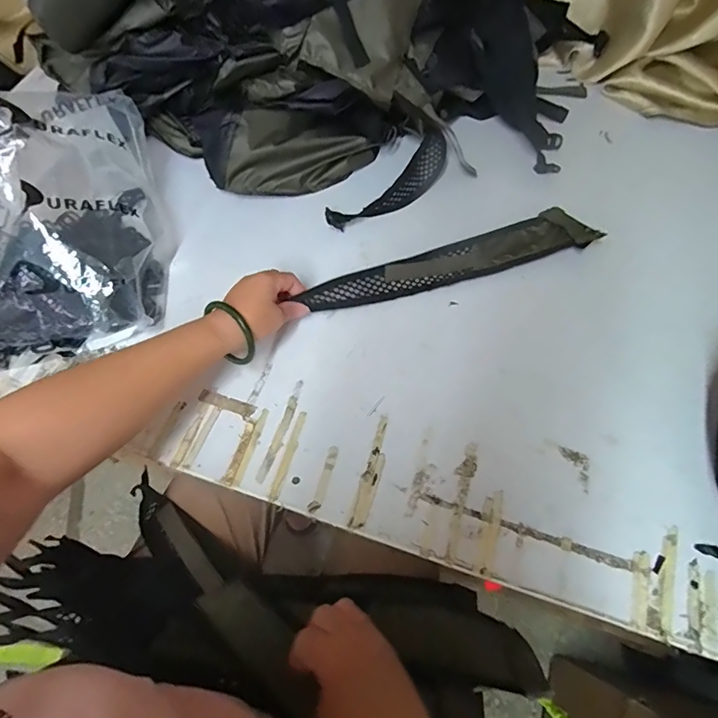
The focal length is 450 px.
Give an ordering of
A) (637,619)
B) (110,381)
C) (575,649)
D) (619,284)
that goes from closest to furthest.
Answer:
(110,381)
(637,619)
(619,284)
(575,649)

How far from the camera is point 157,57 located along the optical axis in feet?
1.881

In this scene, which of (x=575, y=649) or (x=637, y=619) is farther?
(x=575, y=649)

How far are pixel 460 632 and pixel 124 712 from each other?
31.1 cm

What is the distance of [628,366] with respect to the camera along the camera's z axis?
1.679 ft

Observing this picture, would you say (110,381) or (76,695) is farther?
(110,381)

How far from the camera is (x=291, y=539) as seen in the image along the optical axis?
0.949 meters

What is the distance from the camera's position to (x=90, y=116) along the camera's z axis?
0.567 m

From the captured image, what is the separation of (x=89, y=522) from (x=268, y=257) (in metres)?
0.982

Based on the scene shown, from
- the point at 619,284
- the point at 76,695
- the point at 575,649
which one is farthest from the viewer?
the point at 575,649

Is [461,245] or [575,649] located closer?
[461,245]

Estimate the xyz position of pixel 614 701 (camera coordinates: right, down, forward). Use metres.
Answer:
(0.418, 0.559, 0.732)

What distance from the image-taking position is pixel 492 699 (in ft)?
3.224

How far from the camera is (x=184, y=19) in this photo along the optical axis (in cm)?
57.9

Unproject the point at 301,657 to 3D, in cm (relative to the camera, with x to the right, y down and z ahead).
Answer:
(-4.5, 23.3, 35.1)

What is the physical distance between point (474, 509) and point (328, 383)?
210 millimetres

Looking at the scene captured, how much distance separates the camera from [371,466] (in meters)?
0.482

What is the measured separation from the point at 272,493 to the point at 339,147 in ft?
1.545

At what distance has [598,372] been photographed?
0.512 m

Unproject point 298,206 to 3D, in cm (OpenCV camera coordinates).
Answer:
(-8.5, -21.6, 63.3)

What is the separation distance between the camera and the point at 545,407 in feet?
1.639

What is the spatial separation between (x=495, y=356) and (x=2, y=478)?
46.9cm

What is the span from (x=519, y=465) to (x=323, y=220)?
39.9cm
